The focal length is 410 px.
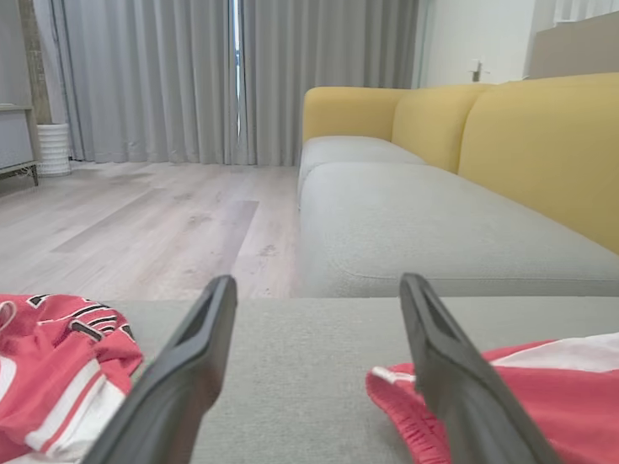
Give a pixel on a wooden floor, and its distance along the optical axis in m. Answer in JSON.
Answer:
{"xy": [72, 229], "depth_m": 1.860}

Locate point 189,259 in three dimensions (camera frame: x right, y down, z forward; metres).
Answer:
(-0.452, 0.106, 1.563)

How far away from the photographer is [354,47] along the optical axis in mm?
3505

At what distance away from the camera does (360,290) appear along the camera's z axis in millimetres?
622

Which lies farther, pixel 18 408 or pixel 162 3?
pixel 162 3

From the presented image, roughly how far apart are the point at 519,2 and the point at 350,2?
6.228ft

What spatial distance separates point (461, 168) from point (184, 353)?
66.70 inches

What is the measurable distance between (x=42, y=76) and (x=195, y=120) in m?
1.154

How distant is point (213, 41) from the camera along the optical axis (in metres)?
3.470

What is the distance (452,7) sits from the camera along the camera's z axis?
2639 mm

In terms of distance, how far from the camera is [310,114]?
2.846m

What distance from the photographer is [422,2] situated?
3.337m

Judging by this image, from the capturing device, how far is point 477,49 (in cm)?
224.6

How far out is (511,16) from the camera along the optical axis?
74.20 inches

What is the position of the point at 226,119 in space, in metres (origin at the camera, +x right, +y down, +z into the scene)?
(-0.714, -0.976, 3.638)

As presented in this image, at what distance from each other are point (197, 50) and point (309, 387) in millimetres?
3689

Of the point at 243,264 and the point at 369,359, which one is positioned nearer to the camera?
the point at 369,359

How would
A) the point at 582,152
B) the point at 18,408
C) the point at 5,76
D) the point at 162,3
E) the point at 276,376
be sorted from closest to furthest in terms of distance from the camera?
the point at 18,408 < the point at 276,376 < the point at 582,152 < the point at 5,76 < the point at 162,3
